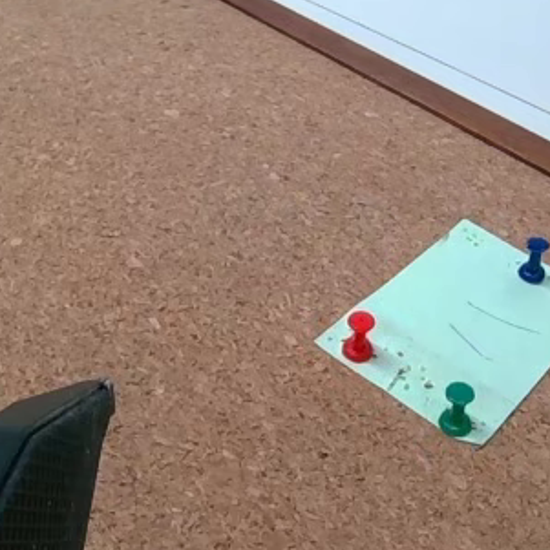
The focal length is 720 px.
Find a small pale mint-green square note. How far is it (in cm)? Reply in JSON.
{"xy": [461, 329], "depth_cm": 19.6}
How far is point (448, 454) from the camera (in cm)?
16.7
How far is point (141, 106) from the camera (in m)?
0.267
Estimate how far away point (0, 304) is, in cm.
19.0
